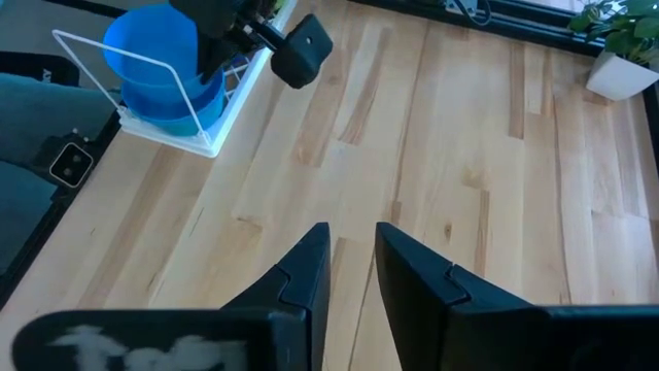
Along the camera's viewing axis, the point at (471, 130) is 47.2 cm out.
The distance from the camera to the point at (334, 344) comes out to 34.7 cm.
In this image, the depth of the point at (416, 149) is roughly 45.3 cm.
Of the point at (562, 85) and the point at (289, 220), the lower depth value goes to the point at (289, 220).
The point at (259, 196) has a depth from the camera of 41.2 cm.
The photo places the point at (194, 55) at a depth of 37.3 cm.
